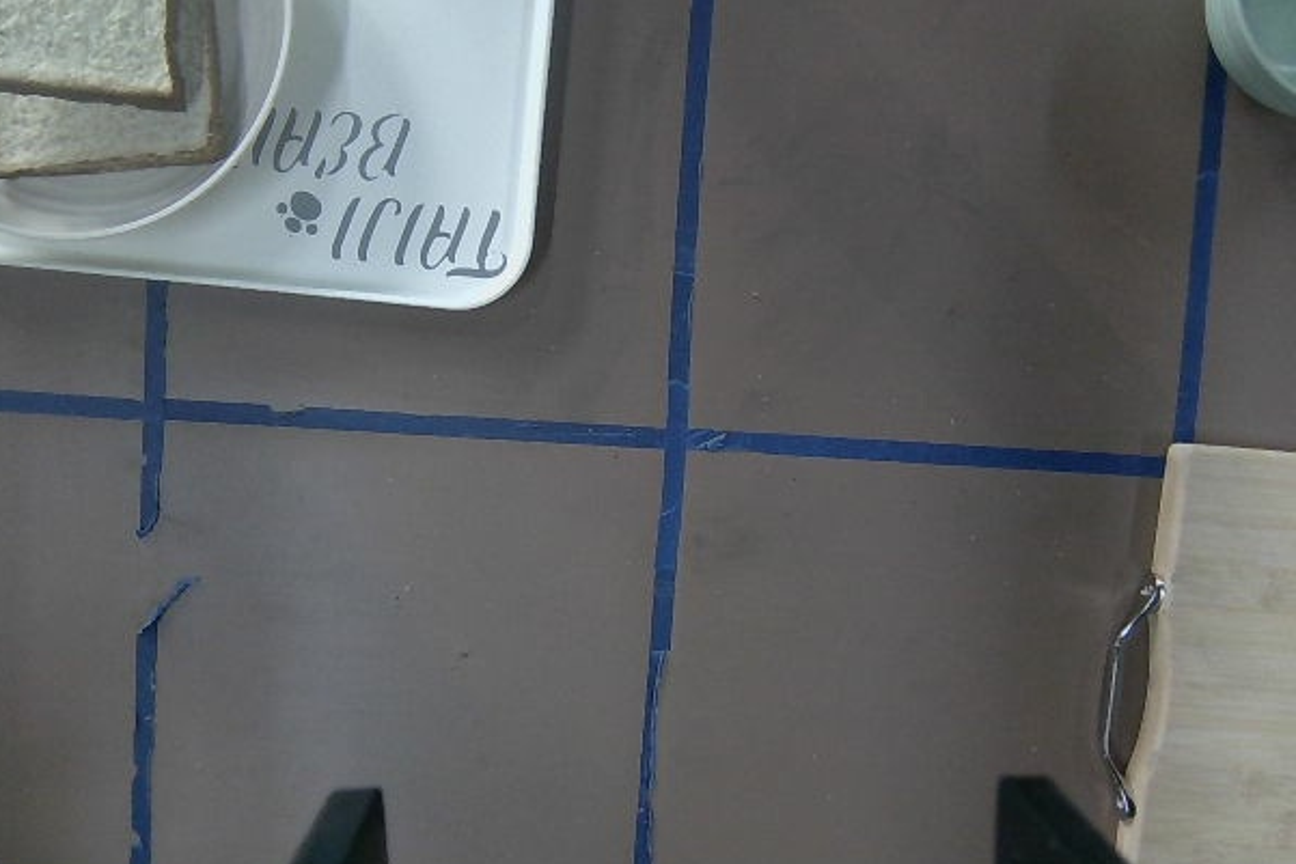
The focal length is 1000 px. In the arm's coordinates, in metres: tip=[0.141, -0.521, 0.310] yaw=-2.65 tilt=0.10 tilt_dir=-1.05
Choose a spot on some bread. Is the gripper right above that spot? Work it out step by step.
Bread: at (48, 11)
Where the gripper would land: (641, 558)
Gap right in the picture ≈ -0.239 m
Gap up in the picture ≈ 0.239 m
Picture right, in the arm's axes = (cos(yaw), sin(yaw)) = (cos(-2.65), sin(-2.65)) = (-0.882, -0.472)
Picture up, in the arm's axes = (-sin(yaw), cos(yaw)) = (0.472, -0.882)
Move = gap right × picture right + gap up × picture up = -0.239 × (-0.882, -0.472) + 0.239 × (0.472, -0.882) = (0.324, -0.098) m
New position = tip + move = (0.141, -0.521) + (0.324, -0.098) = (0.465, -0.619) m
Distance to move = √(0.324² + (-0.098)²) = 0.338 m
Lined up (within 0.02 m)? 0.338 ≥ 0.02, so no
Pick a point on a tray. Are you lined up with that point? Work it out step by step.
Tray: at (387, 175)
Where the gripper would land: (641, 558)
Gap right in the picture ≈ -0.112 m
Gap up in the picture ≈ 0.179 m
Picture right, in the arm's axes = (cos(yaw), sin(yaw)) = (cos(-2.65), sin(-2.65)) = (-0.882, -0.472)
Picture up, in the arm's axes = (-sin(yaw), cos(yaw)) = (0.472, -0.882)
Move = gap right × picture right + gap up × picture up = -0.112 × (-0.882, -0.472) + 0.179 × (0.472, -0.882) = (0.183, -0.105) m
New position = tip + move = (0.141, -0.521) + (0.183, -0.105) = (0.324, -0.626) m
Distance to move = √(0.183² + (-0.105)²) = 0.211 m
Lined up (within 0.02 m)? 0.211 ≥ 0.02, so no
